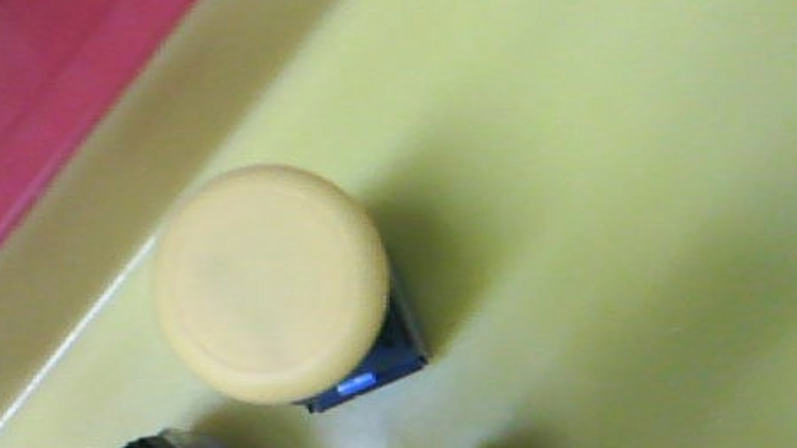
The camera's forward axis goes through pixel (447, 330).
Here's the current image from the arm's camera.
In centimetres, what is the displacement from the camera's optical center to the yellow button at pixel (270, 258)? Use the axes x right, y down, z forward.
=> (-2.8, -1.1, 13.7)
